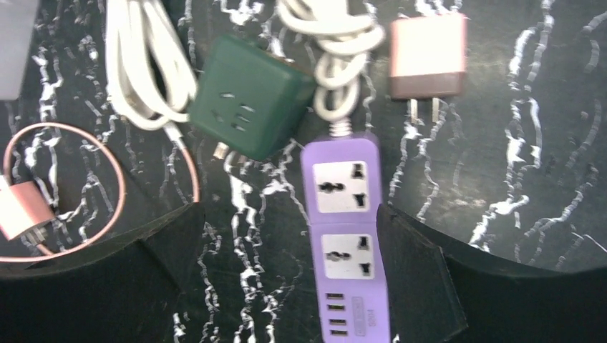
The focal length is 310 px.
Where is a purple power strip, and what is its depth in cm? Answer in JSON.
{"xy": [340, 160], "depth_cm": 19.6}
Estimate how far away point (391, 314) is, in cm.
22.7
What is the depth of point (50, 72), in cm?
26.8
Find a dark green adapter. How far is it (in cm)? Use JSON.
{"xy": [249, 105], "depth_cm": 17.3}
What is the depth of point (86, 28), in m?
0.249
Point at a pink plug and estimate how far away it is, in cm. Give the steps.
Pixel: (26, 214)
Opposite edges: (27, 181), (27, 235)
Size in pixels = 235 - 181 = 54 px
Actual size ~ 5.1 cm
Distance from the camera = focal length * actual size / size in pixels = 310 * 5.1 / 54 = 29.3 cm
